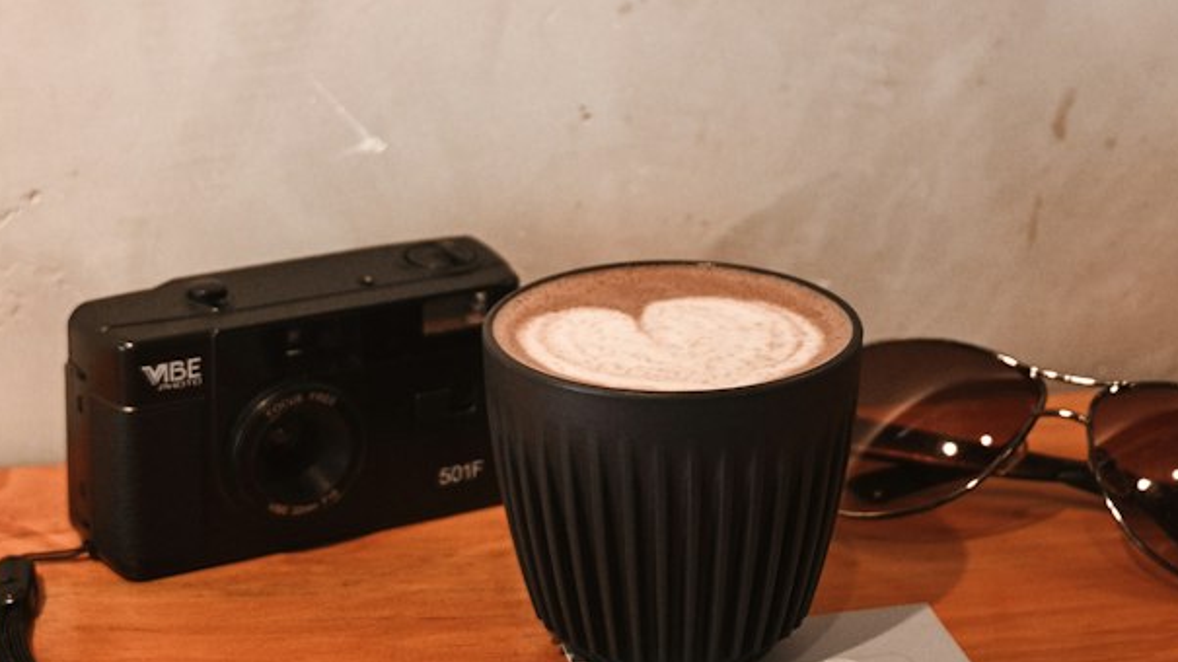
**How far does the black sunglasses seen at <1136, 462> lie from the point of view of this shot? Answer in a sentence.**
I'd estimate 663 millimeters.

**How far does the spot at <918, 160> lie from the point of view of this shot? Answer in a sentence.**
I'd estimate 738 millimeters.

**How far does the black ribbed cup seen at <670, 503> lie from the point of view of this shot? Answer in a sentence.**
I'd estimate 559 millimeters.

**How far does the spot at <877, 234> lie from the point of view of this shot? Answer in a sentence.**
I'd estimate 741 millimeters.

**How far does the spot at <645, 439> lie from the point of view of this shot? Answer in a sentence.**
I'd estimate 555 millimeters.

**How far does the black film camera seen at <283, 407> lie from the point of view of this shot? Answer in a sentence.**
I'd estimate 626 millimeters.

